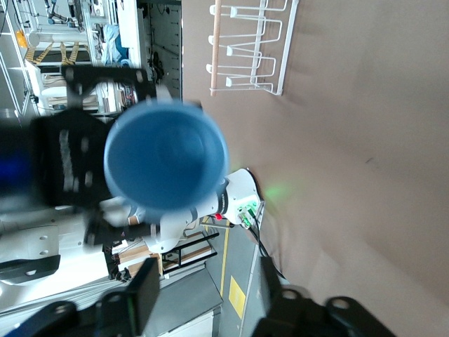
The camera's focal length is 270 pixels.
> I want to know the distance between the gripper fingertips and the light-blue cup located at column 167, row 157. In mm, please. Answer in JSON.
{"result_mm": 79}
